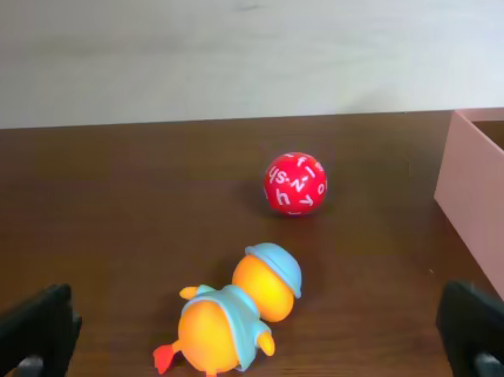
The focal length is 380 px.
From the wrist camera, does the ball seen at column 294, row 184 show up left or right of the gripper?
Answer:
right
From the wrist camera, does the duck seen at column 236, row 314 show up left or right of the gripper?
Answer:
left
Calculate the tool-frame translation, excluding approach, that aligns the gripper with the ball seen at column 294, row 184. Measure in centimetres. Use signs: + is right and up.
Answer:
[3.2, -10.5]
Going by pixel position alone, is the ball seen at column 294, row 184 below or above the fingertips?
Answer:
above
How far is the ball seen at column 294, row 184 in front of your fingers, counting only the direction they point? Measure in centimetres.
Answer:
25.4
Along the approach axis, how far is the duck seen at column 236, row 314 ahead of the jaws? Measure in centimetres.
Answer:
11.0
